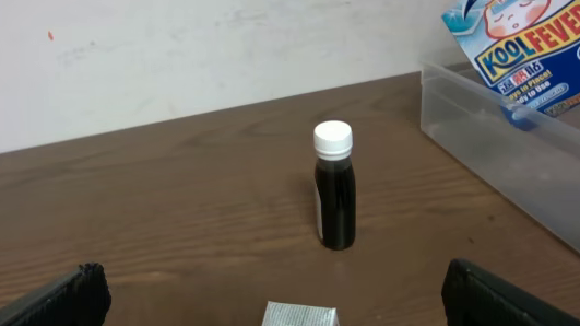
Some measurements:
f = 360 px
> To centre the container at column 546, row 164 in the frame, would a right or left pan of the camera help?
right
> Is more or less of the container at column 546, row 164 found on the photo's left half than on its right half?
less
